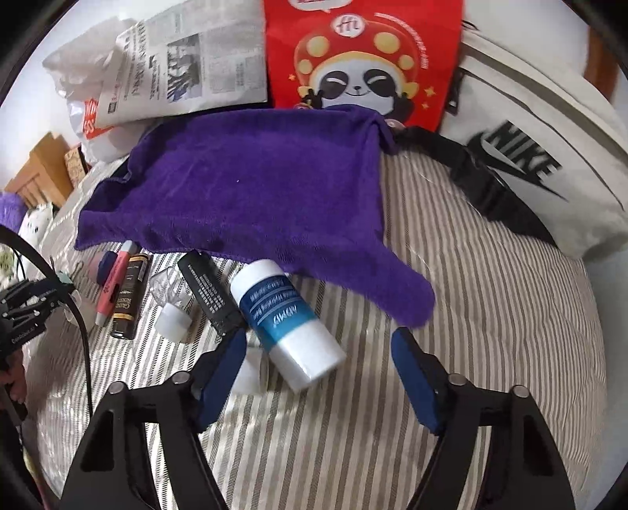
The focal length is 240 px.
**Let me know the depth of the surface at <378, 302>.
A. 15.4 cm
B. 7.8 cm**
A

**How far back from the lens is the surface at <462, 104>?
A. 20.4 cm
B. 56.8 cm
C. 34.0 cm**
A

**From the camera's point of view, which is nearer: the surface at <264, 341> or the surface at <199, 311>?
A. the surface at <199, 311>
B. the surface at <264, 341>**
B

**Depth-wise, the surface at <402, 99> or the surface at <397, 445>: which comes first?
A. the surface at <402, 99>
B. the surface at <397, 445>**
B

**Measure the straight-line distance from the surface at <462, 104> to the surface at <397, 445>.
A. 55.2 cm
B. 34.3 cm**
B

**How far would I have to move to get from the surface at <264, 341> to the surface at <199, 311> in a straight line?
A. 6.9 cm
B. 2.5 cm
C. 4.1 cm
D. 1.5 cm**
A

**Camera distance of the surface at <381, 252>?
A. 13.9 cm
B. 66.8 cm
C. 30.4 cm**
A

